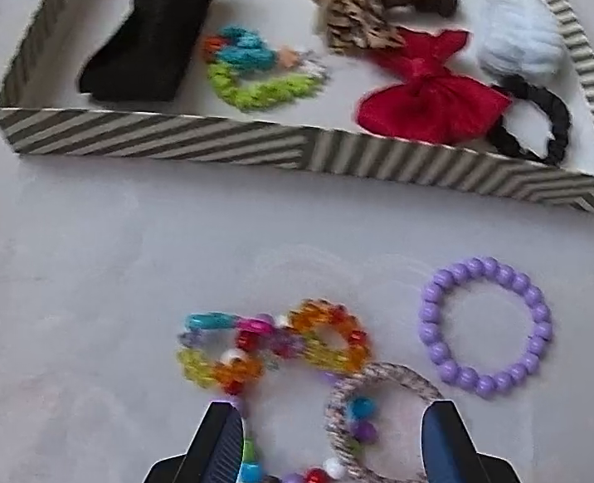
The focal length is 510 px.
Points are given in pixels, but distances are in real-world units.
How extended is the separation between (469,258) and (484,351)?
0.147ft

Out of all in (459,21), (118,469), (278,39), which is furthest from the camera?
(459,21)

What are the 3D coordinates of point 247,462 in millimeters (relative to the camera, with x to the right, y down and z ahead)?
(-20, 85, 184)

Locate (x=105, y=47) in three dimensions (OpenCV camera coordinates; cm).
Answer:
(-9.9, -10.0, 23.6)

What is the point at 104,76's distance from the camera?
0.230 metres

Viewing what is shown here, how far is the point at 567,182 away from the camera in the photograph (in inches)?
9.28

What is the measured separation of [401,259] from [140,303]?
119 mm

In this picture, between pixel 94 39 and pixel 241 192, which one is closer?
pixel 241 192

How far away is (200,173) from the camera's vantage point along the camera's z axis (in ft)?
0.780

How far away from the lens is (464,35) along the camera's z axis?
10.80 inches

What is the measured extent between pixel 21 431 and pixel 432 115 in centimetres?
23.8

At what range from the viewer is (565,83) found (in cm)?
30.0

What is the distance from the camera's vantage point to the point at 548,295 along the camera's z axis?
0.777 ft

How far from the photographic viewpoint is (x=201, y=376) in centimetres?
19.2

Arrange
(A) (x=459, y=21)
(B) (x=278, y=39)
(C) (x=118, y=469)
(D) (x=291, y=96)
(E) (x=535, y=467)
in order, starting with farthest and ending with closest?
(A) (x=459, y=21) > (B) (x=278, y=39) > (D) (x=291, y=96) > (E) (x=535, y=467) > (C) (x=118, y=469)

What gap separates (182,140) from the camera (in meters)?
0.221

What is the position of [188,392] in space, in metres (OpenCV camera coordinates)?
(-0.044, 0.060, 0.195)

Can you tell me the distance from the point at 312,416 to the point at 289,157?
0.115 meters

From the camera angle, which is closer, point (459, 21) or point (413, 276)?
point (413, 276)

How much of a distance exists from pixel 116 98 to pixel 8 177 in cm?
6.7

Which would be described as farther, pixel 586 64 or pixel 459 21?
pixel 459 21

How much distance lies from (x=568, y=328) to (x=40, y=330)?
0.251 meters

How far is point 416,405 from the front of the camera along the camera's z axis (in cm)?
20.5
